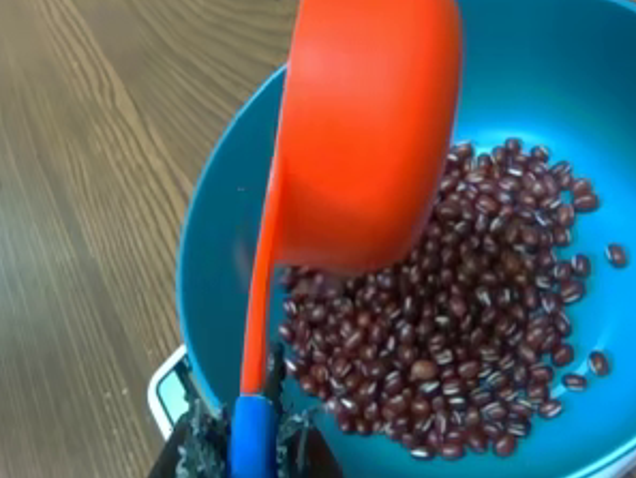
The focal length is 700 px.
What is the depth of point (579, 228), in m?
0.238
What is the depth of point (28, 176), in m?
0.481
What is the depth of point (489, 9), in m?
0.234
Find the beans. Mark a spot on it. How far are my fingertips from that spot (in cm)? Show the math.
Where the fingertips would meet: pixel (266, 452), depth ≈ 9.5 cm
Beans: pixel (448, 329), depth ≈ 22.9 cm
Ahead = object depth - fingertip depth = 22.9 - 9.5 = 13.4 cm
Right of the fingertips ≈ 6.0 cm
Down from the fingertips ≈ 0.9 cm
Total distance = sqrt(ahead^2 + right^2 + down^2) = sqrt(13.4^2 + 6.0^2 + 0.9^2) = 14.7 cm
